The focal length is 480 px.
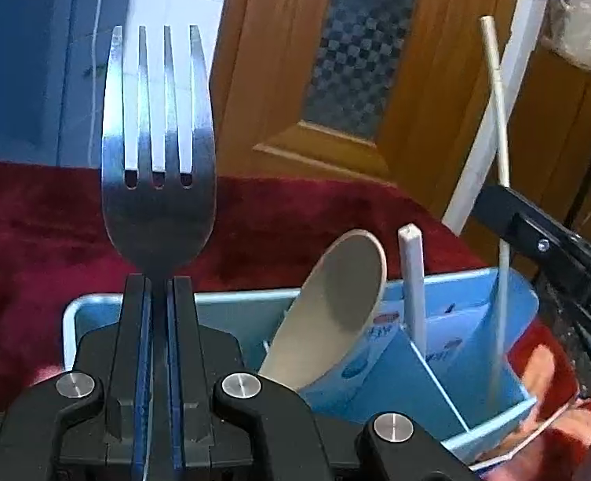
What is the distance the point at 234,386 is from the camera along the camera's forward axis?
85 millimetres

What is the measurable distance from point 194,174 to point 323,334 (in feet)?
0.21

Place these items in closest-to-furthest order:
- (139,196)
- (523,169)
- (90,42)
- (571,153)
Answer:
(139,196), (571,153), (90,42), (523,169)

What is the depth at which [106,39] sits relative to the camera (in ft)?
3.89

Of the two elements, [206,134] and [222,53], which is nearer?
[206,134]

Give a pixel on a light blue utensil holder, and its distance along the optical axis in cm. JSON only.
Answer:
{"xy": [472, 380], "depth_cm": 22.6}

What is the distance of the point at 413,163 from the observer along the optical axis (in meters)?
1.53

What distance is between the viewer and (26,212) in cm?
31.2

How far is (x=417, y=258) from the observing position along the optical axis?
166 millimetres

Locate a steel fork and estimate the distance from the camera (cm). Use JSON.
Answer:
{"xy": [158, 222], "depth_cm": 11.3}

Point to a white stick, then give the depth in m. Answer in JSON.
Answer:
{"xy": [411, 286], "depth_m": 0.172}

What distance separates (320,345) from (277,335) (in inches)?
0.69

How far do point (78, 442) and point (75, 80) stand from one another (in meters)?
1.22

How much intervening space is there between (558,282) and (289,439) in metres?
0.14

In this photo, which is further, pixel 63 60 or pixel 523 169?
pixel 523 169

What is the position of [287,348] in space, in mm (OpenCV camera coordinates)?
(-1, 34, 152)

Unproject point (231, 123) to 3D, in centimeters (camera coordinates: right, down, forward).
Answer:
(-19.7, -36.9, 149.1)

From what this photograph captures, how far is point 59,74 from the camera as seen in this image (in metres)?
0.99

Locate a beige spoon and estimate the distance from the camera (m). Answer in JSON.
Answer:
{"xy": [331, 317], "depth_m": 0.144}

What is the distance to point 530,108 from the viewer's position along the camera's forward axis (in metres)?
1.20

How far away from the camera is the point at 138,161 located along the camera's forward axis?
0.11 m
